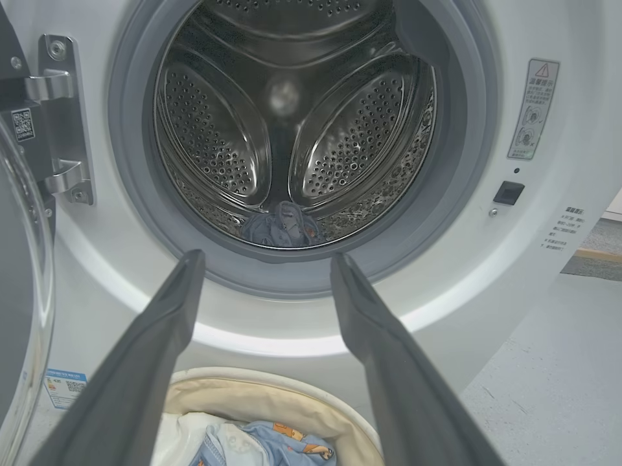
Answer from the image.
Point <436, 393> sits 0.06 meters from the camera.
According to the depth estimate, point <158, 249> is 0.33 meters from the camera.
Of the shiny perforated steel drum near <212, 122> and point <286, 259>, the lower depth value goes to point <286, 259>.
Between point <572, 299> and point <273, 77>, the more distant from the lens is point <572, 299>.
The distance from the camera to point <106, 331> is 0.36 meters.
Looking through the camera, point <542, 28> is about 0.25 meters away.
